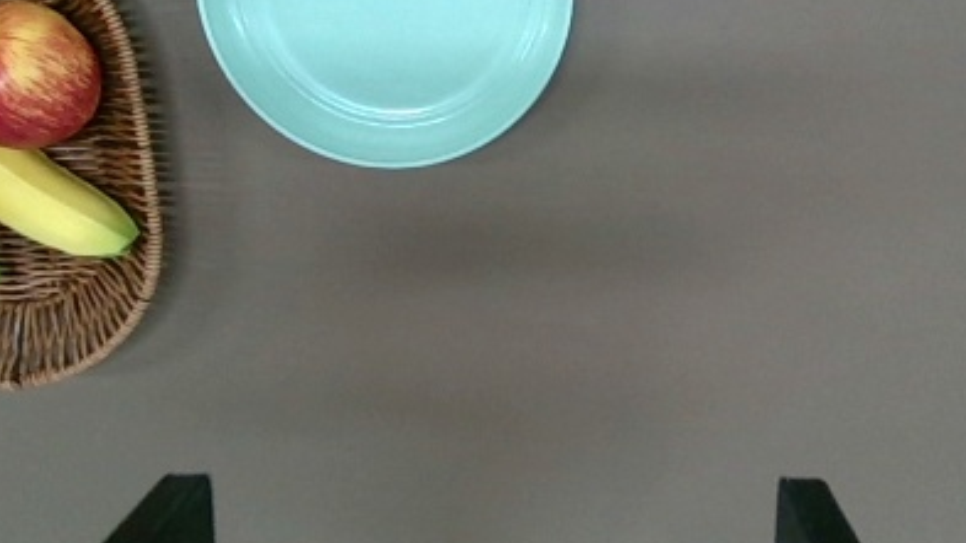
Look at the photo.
What's the forward offset of the red-yellow apple from the fingertips along the tool axis?

30cm

what correction lines the end effector up with the red-yellow apple? horizontal and vertical

25cm left, then 7cm up

